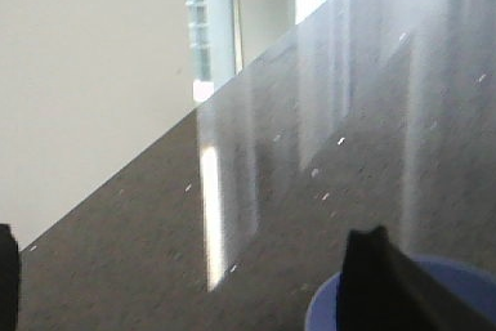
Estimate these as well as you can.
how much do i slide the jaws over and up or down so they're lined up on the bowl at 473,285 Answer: 20.5 centimeters to the right, then 21.0 centimeters down
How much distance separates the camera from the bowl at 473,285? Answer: About 44.4 centimeters
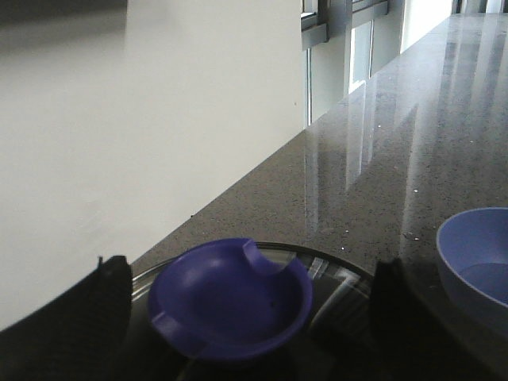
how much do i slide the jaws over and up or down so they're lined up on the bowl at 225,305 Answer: 1.1 centimeters to the left, then 2.8 centimeters down
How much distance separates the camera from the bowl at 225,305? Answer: About 15.0 centimeters
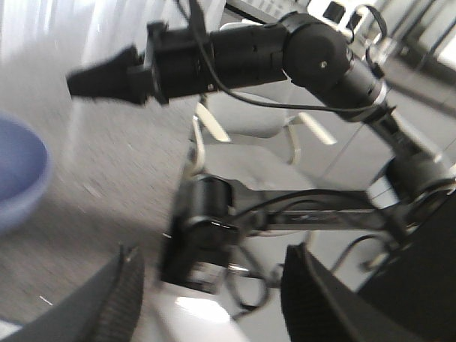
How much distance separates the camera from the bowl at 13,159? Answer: About 43.4 centimeters
